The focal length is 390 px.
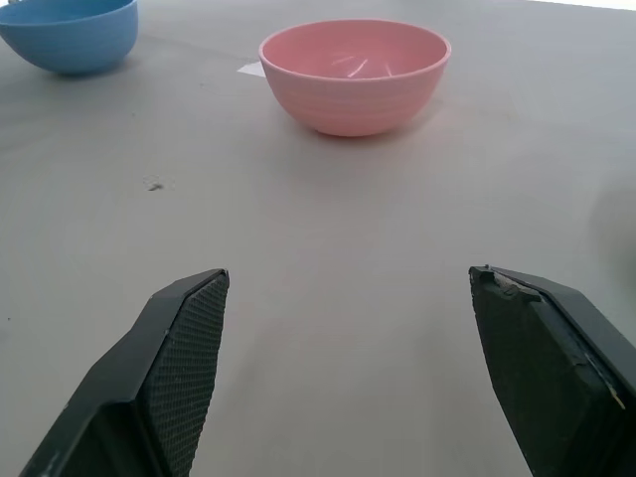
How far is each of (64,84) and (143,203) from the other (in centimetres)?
25.6

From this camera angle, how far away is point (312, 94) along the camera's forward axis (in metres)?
0.242

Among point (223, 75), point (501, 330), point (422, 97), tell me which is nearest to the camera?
point (501, 330)

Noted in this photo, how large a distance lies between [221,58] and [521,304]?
449mm

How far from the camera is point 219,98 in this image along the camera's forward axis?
1.182ft

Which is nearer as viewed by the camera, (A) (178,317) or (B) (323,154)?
(A) (178,317)

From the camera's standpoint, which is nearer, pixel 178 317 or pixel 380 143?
pixel 178 317

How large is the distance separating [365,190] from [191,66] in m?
0.291

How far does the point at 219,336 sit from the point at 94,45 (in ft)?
1.249

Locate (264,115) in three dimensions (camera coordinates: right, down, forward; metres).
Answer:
(-0.040, -0.104, 0.330)

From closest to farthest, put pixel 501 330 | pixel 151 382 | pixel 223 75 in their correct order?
pixel 151 382 < pixel 501 330 < pixel 223 75

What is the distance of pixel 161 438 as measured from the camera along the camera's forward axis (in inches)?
2.41

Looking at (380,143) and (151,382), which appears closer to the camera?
(151,382)

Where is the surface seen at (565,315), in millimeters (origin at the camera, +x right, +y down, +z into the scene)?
(45, 14, 68)

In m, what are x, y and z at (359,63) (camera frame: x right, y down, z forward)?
(0.039, -0.147, 0.325)

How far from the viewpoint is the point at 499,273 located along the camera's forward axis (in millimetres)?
91

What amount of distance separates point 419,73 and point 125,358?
0.227 metres

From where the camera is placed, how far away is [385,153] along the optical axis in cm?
27.9

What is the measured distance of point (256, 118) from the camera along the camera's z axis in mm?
327

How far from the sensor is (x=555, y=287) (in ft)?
0.249

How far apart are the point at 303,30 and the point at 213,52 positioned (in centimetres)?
19.6

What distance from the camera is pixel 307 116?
265 mm

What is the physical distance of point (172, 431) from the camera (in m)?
0.065
